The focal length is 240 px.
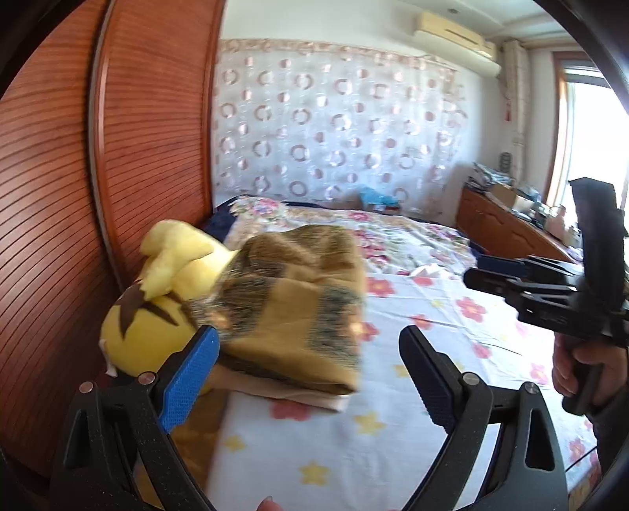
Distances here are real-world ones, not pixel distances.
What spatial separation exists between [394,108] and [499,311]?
1820mm

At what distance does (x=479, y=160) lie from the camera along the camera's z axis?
65.06 inches

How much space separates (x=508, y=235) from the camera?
1.270m

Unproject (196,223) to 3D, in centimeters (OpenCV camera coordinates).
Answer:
(-51.9, -19.3, 103.5)

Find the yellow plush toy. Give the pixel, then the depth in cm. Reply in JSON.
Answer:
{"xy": [157, 310], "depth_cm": 34.8}

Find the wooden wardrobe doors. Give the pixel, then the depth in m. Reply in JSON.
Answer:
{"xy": [149, 137], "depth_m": 0.570}

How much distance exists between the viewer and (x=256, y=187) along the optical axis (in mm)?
1910

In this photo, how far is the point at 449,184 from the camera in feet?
5.889

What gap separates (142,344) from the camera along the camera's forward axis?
0.305 meters

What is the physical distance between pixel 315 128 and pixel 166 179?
1.311 m

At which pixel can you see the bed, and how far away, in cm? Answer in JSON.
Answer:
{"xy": [354, 451], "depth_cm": 15.2}

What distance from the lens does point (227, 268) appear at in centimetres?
29.4

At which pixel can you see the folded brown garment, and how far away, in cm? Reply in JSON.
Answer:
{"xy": [291, 314], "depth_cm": 23.0}

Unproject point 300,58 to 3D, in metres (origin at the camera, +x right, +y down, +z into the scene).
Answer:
(-0.062, -1.578, 1.359)

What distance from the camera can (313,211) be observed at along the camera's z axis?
1.290 meters

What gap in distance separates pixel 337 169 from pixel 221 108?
1084mm

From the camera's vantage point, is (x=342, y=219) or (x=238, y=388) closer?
(x=238, y=388)

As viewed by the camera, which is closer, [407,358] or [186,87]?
[407,358]

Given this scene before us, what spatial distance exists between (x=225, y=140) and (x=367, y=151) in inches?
44.96

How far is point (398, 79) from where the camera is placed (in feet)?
4.581
